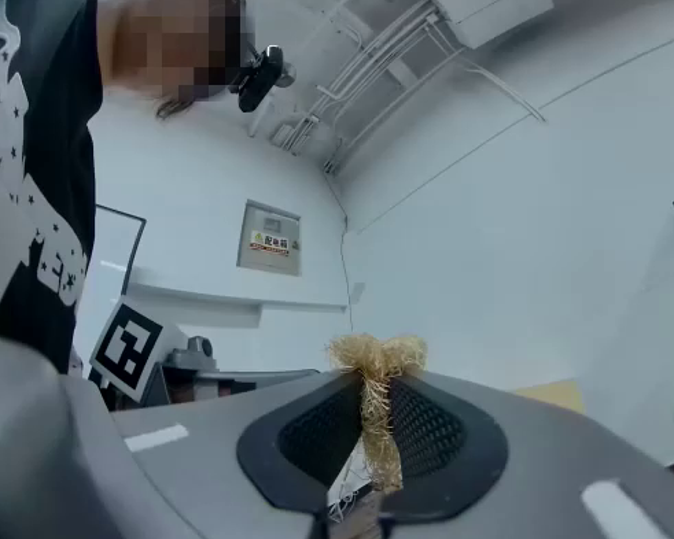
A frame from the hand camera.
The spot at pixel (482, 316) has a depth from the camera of three feet.
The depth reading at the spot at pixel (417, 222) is four feet.
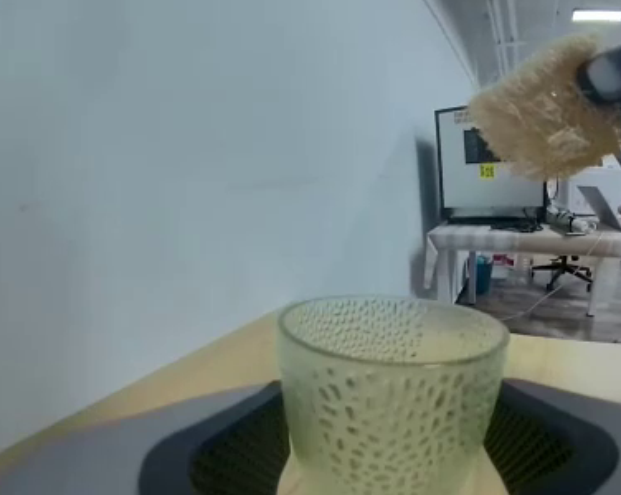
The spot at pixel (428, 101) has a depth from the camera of three feet.
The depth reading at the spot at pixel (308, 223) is two feet.
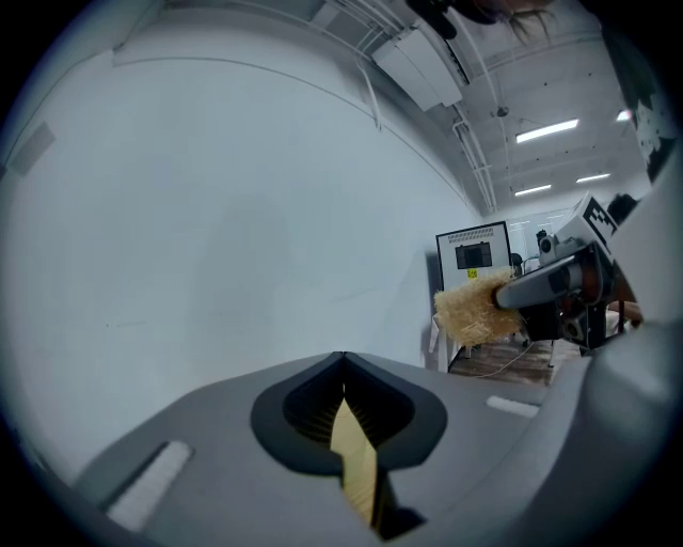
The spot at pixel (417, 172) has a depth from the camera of four feet.
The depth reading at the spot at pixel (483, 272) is two feet.
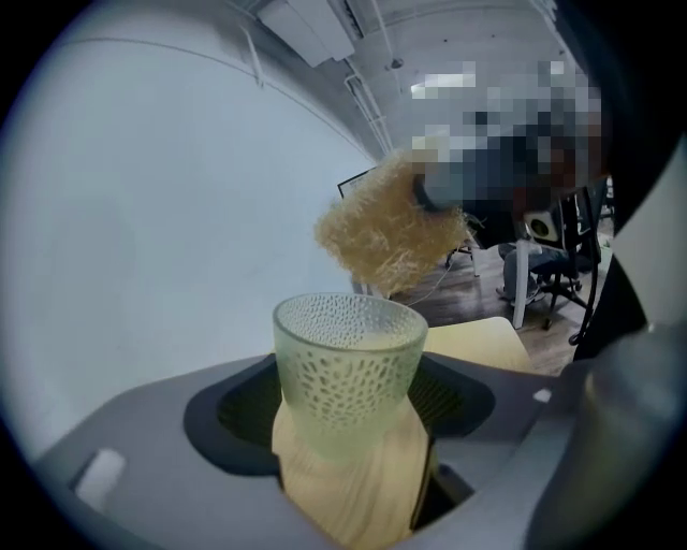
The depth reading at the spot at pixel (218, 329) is one foot.
